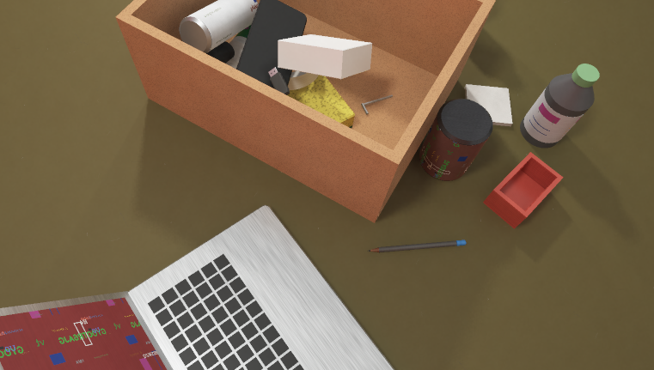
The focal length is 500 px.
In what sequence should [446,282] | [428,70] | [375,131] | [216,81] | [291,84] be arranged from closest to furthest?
[216,81] → [446,282] → [291,84] → [375,131] → [428,70]

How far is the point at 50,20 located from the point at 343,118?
0.530 metres

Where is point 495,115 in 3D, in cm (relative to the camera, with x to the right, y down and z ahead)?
(26.5, -11.0, 80.2)

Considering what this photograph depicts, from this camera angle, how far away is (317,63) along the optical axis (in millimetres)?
649

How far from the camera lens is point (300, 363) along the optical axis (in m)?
0.609

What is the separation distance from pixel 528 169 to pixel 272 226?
0.385 metres

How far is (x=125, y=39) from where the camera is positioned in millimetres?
660

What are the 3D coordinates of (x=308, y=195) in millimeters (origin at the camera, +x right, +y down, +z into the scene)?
(-27, 15, 724)

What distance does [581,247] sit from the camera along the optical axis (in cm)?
71.8

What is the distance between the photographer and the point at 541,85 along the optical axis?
846 mm

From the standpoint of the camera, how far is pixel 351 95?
2.641ft

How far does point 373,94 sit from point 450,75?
203 mm

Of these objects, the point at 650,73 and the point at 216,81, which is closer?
the point at 216,81

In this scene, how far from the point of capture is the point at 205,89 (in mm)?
656

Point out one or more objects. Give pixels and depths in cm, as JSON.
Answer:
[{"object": "tile", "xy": [492, 102], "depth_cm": 81.3}, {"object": "tray", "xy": [522, 190], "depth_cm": 75.0}, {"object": "USB stick", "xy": [278, 81], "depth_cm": 67.9}, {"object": "can", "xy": [218, 21], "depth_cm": 68.5}]

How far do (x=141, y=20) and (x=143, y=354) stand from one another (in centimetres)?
42.0

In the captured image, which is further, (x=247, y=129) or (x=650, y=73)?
(x=650, y=73)

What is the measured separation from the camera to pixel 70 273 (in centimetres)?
64.8
